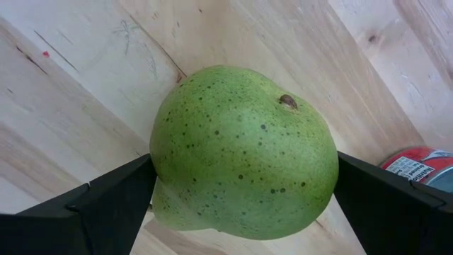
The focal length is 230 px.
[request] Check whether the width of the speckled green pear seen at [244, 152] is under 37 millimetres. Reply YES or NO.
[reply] NO.
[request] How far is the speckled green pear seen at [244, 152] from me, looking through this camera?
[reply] 76 millimetres.
